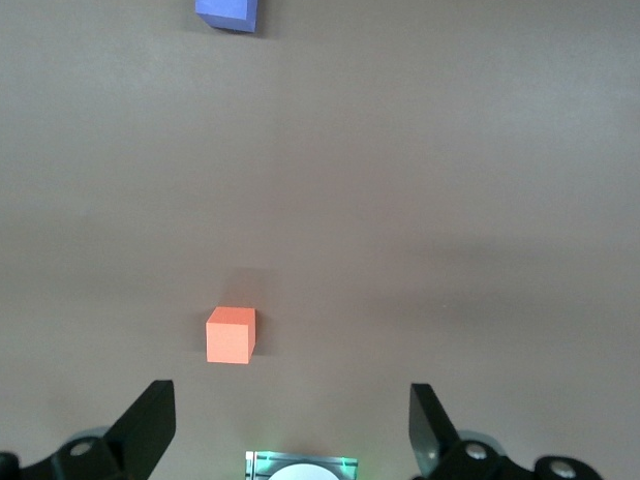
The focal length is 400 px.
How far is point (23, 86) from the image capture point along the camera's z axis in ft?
1.781

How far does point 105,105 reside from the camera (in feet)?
1.802

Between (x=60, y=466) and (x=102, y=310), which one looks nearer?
(x=60, y=466)

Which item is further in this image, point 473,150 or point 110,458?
point 473,150

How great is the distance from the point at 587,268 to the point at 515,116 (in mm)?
263

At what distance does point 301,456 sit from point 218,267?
0.371m

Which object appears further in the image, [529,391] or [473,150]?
[529,391]

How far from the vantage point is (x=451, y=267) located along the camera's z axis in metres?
0.607

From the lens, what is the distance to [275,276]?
24.07 inches

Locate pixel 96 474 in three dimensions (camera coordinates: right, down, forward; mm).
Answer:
(-54, 57, 96)

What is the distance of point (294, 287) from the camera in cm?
61.6

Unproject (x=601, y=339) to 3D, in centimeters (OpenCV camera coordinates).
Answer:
(45.5, 16.2, 63.7)

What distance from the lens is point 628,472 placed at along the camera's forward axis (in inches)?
27.61

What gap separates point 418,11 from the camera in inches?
20.45

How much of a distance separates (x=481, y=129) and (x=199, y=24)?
0.406 metres

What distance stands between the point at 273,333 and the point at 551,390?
1.558ft

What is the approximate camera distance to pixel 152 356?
646 mm

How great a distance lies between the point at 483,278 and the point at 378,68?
1.131 feet

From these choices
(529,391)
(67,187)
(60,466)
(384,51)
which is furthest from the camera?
(529,391)

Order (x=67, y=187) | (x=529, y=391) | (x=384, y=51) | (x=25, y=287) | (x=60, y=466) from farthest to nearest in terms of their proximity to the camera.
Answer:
(x=529, y=391) → (x=25, y=287) → (x=67, y=187) → (x=384, y=51) → (x=60, y=466)

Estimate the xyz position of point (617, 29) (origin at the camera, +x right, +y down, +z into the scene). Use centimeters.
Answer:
(39.2, -27.7, 52.4)

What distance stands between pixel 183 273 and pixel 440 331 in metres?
0.413

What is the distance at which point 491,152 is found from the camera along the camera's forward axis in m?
0.564
